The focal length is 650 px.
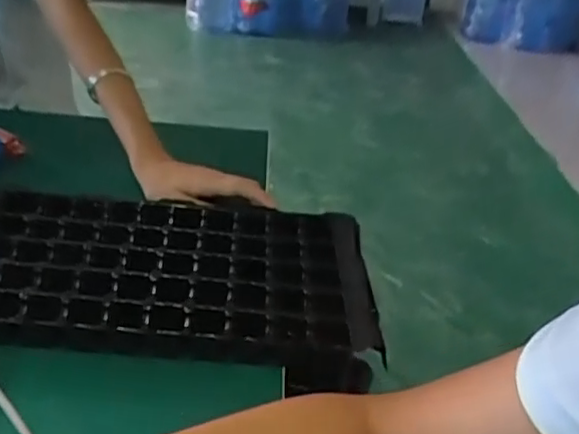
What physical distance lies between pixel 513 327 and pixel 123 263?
1370mm

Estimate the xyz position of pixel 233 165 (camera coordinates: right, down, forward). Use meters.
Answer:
(-0.082, -0.075, 0.954)

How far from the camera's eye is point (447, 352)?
1.544 meters

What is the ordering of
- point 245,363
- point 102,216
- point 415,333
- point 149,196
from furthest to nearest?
point 415,333 > point 149,196 > point 102,216 > point 245,363

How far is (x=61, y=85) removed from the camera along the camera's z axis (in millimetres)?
1018

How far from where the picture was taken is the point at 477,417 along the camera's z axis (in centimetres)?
34.7

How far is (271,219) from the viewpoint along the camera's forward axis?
64.5cm

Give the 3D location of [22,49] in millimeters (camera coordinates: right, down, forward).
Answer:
(-403, -253, 965)

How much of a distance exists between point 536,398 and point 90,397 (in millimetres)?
344

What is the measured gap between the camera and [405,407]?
0.377 m

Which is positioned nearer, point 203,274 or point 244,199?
point 203,274

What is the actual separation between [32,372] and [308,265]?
250 millimetres

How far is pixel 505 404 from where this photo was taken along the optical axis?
340 mm

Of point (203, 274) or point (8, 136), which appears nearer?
point (203, 274)

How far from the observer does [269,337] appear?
0.523 m

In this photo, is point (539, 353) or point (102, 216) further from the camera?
point (102, 216)

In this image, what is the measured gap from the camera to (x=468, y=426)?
349mm

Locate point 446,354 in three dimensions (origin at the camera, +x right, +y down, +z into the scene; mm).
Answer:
(361, 317, 1531)

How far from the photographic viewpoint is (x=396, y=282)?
184.7cm

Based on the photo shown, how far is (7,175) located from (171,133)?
0.234 meters

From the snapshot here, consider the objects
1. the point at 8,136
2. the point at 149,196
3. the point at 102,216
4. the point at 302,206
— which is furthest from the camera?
the point at 302,206

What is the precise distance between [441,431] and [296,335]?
0.616 feet

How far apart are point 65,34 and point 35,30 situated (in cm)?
17.2
